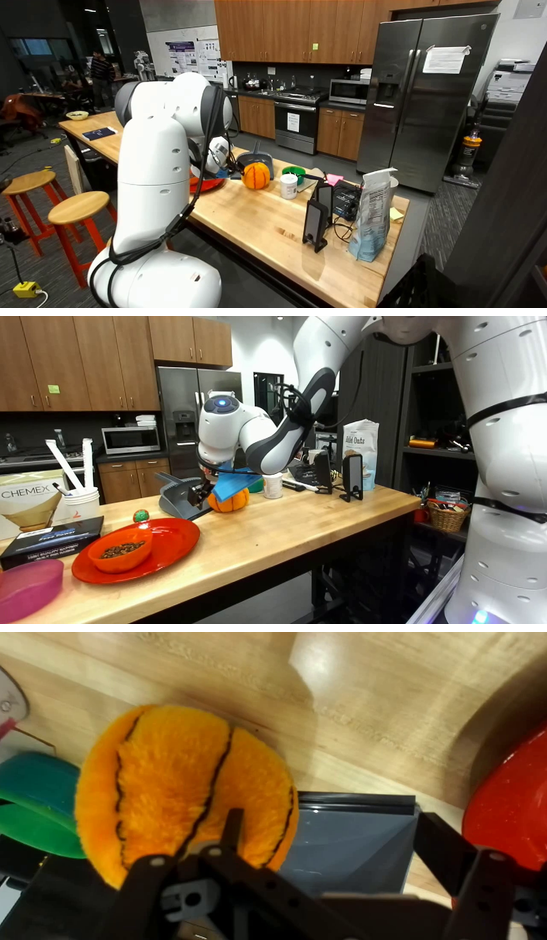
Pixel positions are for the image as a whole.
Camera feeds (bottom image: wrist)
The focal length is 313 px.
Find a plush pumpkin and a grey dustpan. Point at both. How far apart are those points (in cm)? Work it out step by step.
Plush pumpkin: pixel (175, 777), depth ≈ 15.1 cm
Grey dustpan: pixel (343, 845), depth ≈ 29.1 cm
Difference in the image plane ≈ 12.7 cm
Depth difference = 29.1 − 15.1 = 14.0 cm
Distance = √(difference in the image plane² + depth difference²) = √(12.7² + 14.0²) = 18.9 cm
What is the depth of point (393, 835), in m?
0.260
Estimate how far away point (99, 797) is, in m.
0.155
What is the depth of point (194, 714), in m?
0.169
